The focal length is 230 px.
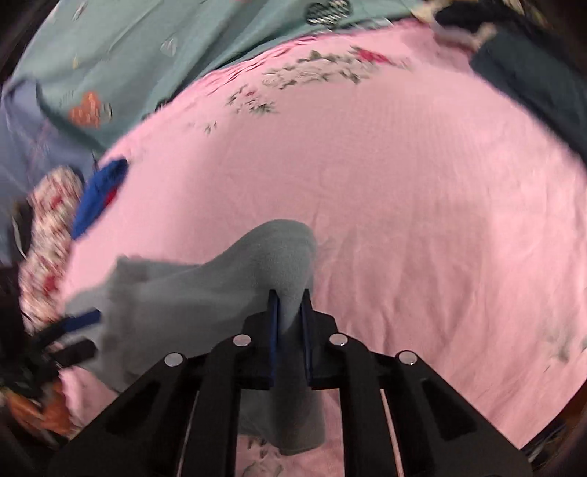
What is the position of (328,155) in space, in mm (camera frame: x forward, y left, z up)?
(216, -39, 86)

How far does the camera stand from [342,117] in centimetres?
23.8

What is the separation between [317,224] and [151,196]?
0.29 metres

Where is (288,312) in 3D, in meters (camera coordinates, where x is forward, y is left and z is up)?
(0.109, 0.001, -0.036)

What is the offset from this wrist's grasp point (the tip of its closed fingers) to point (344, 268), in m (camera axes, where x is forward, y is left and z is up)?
(0.028, -0.037, 0.016)

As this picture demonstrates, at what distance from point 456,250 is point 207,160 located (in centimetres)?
31.5

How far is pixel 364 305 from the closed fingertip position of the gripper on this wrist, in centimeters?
4.9

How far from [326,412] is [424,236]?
0.14 metres

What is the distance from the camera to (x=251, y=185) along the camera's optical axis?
0.23 meters

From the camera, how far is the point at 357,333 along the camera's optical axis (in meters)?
0.13

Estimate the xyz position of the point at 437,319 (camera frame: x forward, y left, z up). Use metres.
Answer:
(0.113, -0.093, -0.050)

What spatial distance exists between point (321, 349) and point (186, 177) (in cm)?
30.7

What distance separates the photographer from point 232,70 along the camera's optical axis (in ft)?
1.40

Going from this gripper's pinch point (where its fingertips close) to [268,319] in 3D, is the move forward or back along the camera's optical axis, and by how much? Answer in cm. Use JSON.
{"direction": "back", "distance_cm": 3.8}

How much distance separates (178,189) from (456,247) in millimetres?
332

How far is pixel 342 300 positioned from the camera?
0.479ft

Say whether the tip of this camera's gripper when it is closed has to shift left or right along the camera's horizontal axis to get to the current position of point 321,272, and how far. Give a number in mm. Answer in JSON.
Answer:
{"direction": "right", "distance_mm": 22}

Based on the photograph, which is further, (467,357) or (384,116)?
(384,116)

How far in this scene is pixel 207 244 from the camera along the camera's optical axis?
0.718 feet

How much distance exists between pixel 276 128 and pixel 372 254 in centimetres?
20.9

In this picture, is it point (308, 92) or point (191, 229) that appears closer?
point (191, 229)

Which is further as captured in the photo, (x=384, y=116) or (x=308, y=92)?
(x=308, y=92)

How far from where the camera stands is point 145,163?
397mm

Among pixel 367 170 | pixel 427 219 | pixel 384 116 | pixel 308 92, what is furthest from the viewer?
pixel 308 92

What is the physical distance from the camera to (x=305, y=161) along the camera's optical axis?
0.732ft

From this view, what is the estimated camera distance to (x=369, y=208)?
0.17 m

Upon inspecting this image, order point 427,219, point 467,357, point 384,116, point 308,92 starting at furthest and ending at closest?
point 308,92, point 384,116, point 427,219, point 467,357
